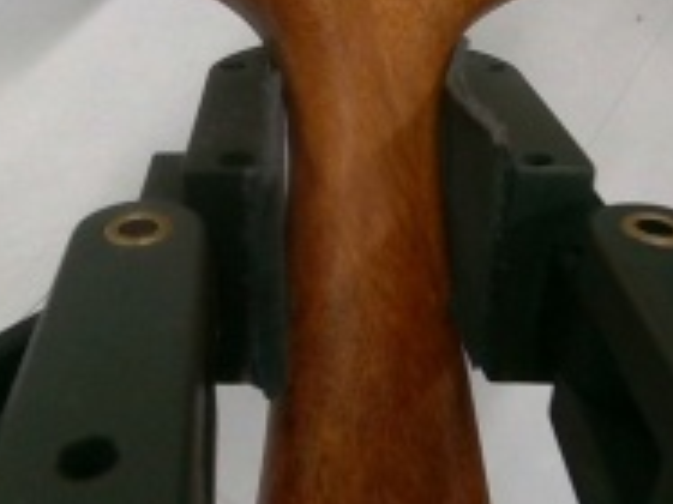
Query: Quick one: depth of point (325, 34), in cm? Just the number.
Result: 9.1
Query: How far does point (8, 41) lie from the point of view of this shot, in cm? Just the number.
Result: 22.9
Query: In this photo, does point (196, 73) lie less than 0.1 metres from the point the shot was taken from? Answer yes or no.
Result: No.
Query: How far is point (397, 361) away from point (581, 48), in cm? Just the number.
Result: 21.2
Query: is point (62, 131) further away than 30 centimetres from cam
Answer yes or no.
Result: No.
